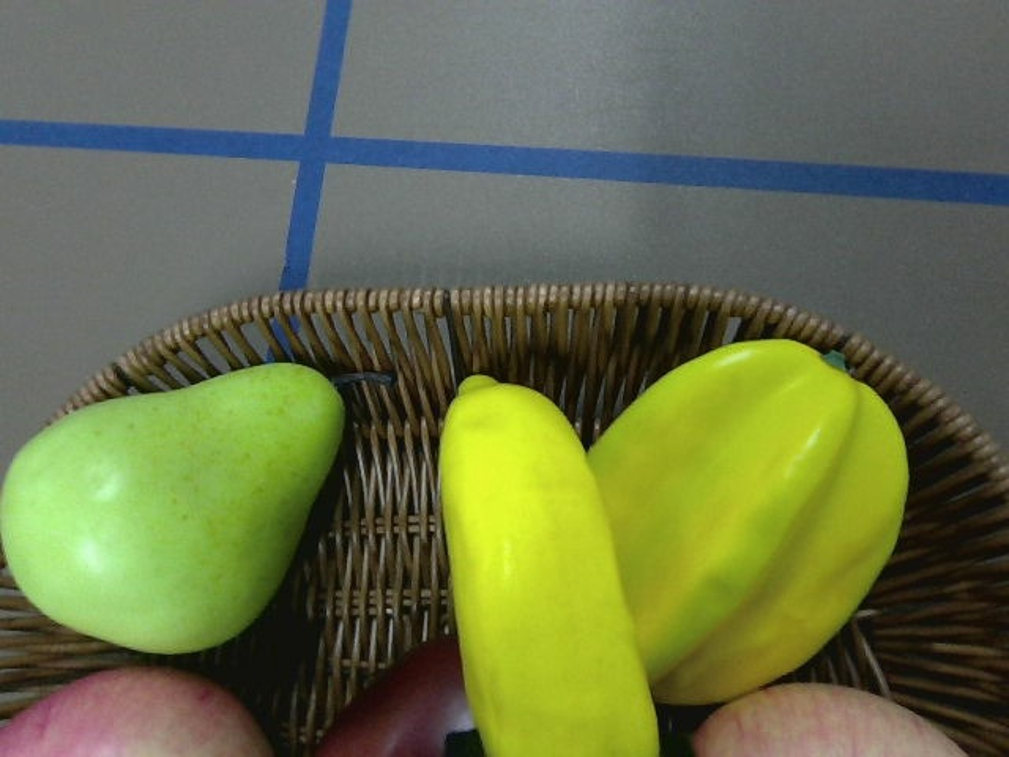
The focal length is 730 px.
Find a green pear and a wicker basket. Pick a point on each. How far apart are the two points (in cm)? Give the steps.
Green pear: at (155, 508), depth ~ 17.4 cm
Wicker basket: at (366, 592), depth ~ 23.4 cm
Gap across the image ~ 5.4 cm
Depth gap = 23.4 - 17.4 = 6.0 cm
Straight-line distance = sqrt(gap across the image**2 + depth gap**2) = sqrt(5.4**2 + 6.0**2) = 8.1 cm
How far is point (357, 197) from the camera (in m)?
0.259
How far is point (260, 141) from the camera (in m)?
0.267
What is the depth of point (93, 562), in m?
0.171
